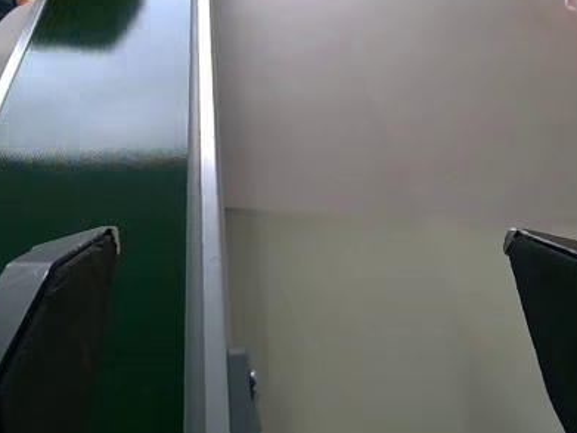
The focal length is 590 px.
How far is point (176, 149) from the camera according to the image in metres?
0.186

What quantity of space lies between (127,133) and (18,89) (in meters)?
0.058

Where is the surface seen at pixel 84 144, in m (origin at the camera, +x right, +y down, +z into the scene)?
(-0.068, -0.024, 0.192)

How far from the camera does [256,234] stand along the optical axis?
23.8cm

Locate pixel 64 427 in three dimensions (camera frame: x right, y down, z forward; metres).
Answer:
(-0.030, 0.028, 0.075)

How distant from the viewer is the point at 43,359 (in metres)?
0.070

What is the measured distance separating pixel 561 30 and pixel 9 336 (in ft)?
1.300

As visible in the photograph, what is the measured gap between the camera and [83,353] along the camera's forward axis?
0.085 m

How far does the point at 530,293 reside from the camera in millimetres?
101

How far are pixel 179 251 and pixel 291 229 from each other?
0.286 feet

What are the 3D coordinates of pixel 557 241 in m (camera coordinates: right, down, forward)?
(0.043, 0.004, 0.094)

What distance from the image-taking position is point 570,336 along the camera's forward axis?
87 mm

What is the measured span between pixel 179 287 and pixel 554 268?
0.091m

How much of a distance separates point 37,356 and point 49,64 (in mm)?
192

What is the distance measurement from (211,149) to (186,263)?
0.046 m

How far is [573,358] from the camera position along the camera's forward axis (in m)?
0.086

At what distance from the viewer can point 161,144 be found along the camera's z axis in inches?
7.45

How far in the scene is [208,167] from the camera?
17.9 cm
